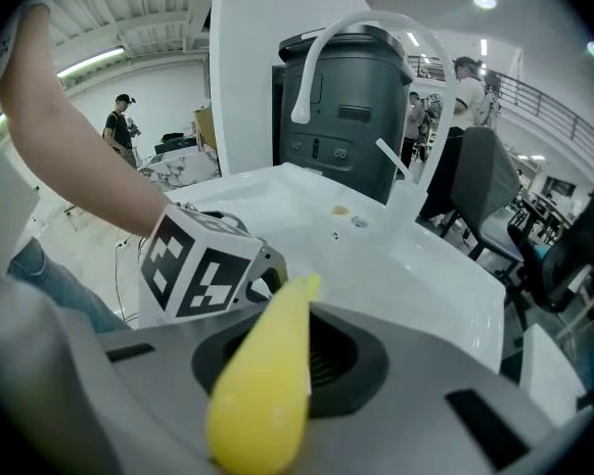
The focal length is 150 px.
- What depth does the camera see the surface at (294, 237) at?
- Its depth is about 38.8cm.
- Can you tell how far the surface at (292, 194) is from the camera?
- Estimated at 41.2cm.
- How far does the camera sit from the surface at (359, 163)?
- I'd say 53.6cm.
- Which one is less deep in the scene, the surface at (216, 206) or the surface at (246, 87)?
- The surface at (216, 206), by the look of it.
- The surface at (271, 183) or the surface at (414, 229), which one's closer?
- The nearer one is the surface at (414, 229).
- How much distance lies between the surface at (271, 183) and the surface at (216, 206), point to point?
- I get 18.8cm.
